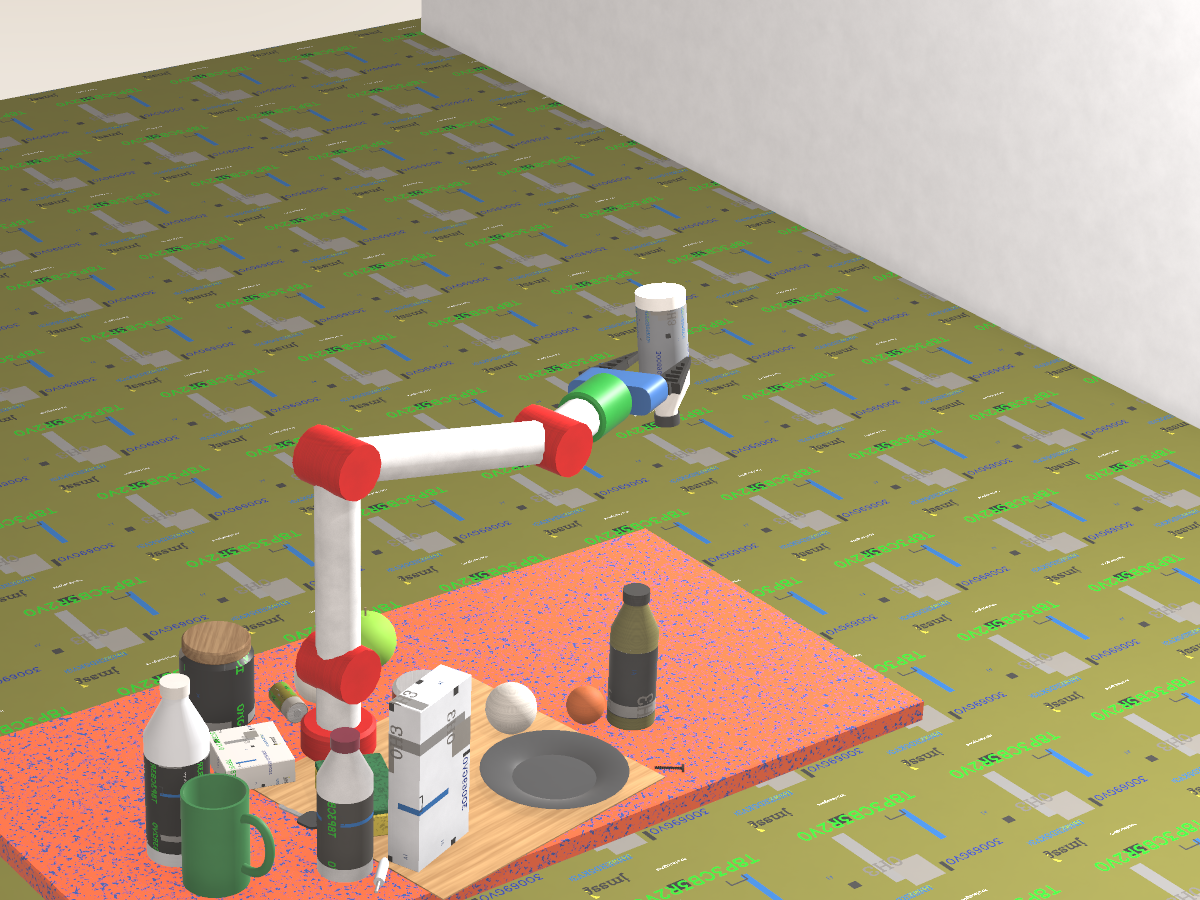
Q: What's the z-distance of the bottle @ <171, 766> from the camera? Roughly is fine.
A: 10 ft
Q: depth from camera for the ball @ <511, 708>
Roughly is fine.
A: 11 ft
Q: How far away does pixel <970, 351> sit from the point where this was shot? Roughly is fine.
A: 22 ft
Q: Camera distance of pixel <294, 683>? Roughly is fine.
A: 11 ft
